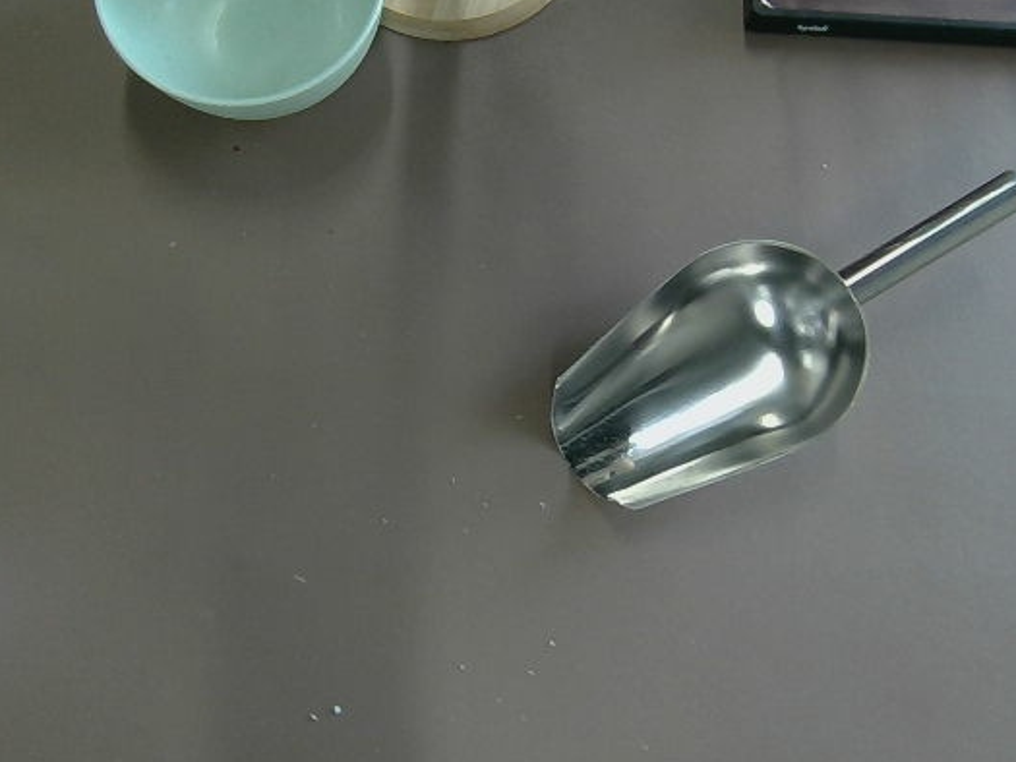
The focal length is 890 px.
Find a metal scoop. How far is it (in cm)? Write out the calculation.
Pixel: (738, 360)
Edges: (745, 243), (850, 400)
Size in the image = √((850 - 745)² + (400 - 243)²) = 189 px
True size ≈ 8.6 cm
Distance from the camera = focal length × true size / size in the image = 890 × 8.6 / 189 = 40.5 cm
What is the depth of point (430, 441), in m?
0.431
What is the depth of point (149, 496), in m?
0.423
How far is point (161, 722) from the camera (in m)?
0.405
